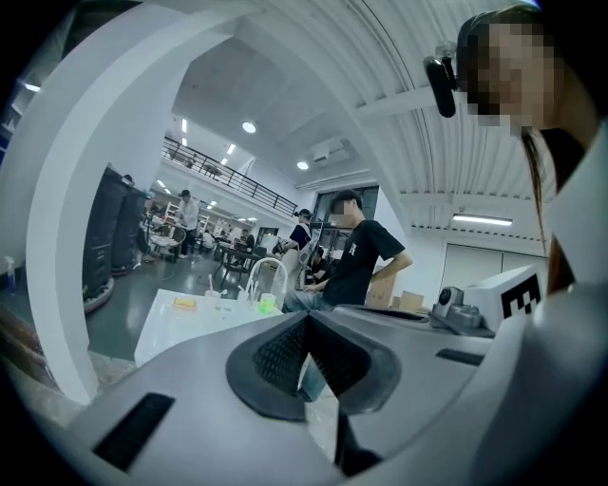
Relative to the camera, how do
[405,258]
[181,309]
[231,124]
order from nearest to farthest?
1. [181,309]
2. [405,258]
3. [231,124]

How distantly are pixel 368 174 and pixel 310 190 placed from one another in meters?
3.159

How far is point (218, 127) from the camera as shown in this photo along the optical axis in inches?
178.74

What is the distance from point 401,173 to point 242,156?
6.591 metres

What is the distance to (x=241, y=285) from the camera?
99.76 inches

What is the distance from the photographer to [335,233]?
606.7cm

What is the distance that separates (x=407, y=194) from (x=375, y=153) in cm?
140.0

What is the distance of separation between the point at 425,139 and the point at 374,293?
378.3 centimetres

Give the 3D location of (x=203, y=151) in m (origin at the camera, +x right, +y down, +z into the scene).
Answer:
(-4.369, -3.844, 4.797)

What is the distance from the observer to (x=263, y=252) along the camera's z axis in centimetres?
370.7

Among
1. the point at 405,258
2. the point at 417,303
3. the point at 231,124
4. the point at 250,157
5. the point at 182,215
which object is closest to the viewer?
the point at 405,258

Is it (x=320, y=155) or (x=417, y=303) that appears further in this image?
(x=320, y=155)

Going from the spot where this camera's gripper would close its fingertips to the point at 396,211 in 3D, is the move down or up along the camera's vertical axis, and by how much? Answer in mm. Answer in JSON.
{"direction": "up", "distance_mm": 698}

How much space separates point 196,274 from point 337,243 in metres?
4.978

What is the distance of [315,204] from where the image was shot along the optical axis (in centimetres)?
727.7

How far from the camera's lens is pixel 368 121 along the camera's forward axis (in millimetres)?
1303

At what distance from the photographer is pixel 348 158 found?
5.250 meters

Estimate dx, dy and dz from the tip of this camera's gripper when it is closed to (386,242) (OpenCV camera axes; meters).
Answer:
(0.433, -0.044, 0.619)

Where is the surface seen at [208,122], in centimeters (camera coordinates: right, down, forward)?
(-404.4, -492.1, 426.7)

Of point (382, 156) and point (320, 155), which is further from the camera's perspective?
point (320, 155)

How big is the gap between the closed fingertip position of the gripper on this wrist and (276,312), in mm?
873

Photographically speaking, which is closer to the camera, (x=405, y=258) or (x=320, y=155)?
(x=405, y=258)

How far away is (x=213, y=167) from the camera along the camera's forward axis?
199.64 inches

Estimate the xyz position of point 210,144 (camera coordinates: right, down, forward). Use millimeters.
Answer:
(-4150, -4197, 4880)

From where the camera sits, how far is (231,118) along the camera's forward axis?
417.2 centimetres

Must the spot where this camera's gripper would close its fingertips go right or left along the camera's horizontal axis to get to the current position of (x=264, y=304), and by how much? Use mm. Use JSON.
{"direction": "left", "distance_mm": 262}

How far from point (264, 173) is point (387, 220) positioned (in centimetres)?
572.5
